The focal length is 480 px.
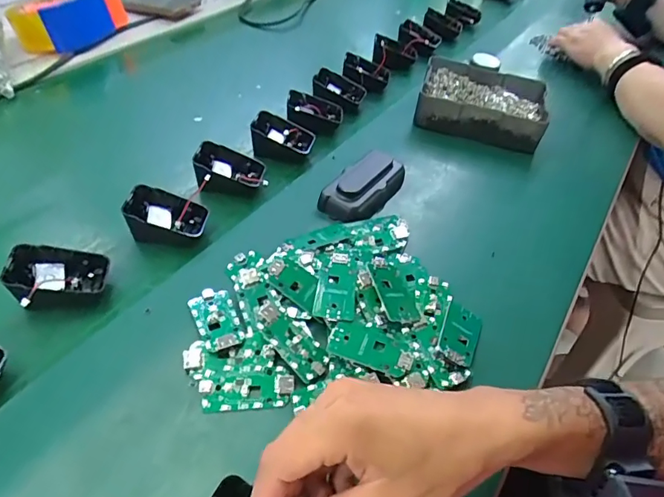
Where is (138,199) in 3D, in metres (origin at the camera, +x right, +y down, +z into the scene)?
(-0.174, -0.045, 0.435)

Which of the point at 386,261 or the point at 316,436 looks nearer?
the point at 316,436

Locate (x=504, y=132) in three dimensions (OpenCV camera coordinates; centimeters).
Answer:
(21.8, -14.6, 59.4)

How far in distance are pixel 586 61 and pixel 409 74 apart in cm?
33.5

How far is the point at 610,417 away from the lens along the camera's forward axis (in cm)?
27.5

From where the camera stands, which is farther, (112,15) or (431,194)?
(112,15)

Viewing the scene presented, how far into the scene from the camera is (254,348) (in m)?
0.36

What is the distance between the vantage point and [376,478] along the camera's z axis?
23.5 centimetres

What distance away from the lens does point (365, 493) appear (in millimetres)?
234

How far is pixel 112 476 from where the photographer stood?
11.74 inches

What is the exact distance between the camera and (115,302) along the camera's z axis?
401 mm

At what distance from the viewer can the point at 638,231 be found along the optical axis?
73.1 cm

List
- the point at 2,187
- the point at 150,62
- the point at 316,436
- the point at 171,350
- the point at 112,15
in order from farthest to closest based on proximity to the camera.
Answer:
the point at 150,62 > the point at 112,15 > the point at 2,187 > the point at 171,350 > the point at 316,436

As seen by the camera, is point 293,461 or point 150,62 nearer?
point 293,461

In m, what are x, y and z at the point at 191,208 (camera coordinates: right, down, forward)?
(-0.130, -0.037, 0.446)

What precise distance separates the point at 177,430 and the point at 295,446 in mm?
128

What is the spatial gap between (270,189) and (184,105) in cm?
24.1

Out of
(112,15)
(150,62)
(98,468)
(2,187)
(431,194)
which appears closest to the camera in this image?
(98,468)

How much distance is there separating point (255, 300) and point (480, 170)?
32.7 centimetres

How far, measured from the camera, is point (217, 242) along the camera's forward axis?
445mm

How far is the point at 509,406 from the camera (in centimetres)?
26.0

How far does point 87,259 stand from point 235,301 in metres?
0.13

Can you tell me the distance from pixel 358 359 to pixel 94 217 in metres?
0.49
